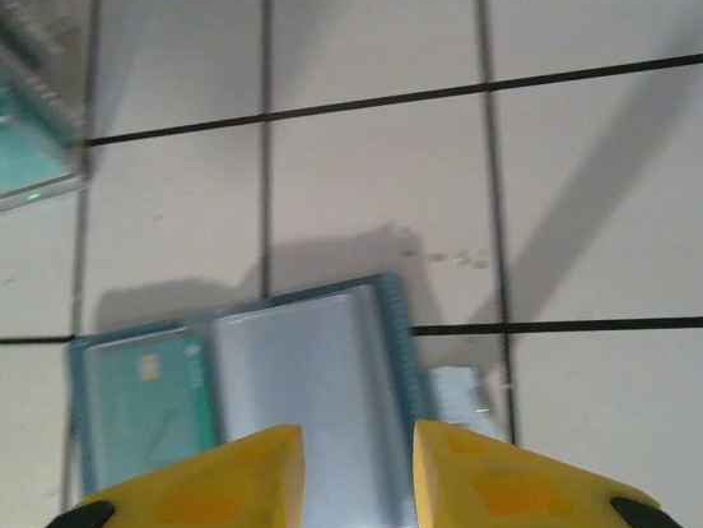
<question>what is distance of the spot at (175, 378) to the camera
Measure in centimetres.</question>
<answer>21.6 cm</answer>
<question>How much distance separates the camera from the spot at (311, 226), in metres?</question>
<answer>0.220 m</answer>
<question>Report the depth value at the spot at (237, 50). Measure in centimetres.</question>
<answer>24.3 cm</answer>
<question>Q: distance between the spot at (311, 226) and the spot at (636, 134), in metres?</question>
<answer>0.135 m</answer>
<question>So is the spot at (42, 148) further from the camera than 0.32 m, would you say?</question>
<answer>no</answer>
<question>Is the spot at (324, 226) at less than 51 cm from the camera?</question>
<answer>yes</answer>
